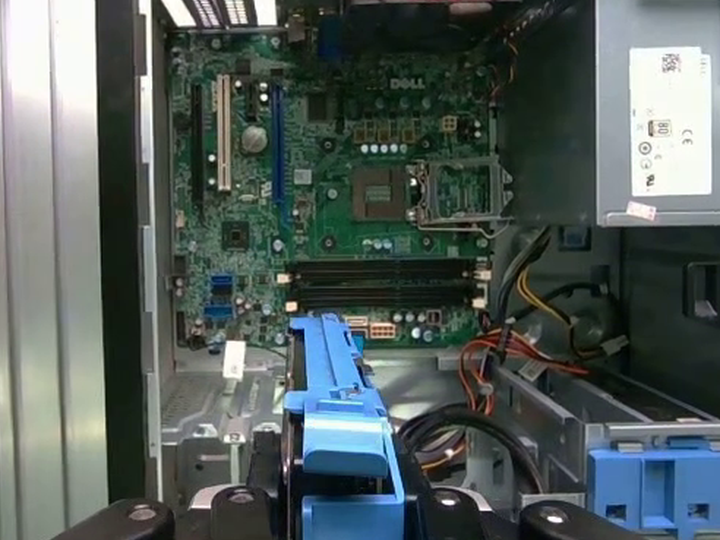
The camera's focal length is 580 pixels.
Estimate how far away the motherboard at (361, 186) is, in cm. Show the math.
True size ≈ 24.4 cm
Edge pixels: (175, 190), (503, 184)
Size in the image = sqrt((503 - 175)^2 + (190 - 184)^2) = 328 px
Depth = focal length * true size / size in the image = 580 * 24.4 / 328 = 43.1 cm
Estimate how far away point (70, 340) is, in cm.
46.6
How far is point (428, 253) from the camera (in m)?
0.445
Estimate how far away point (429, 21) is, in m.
0.328
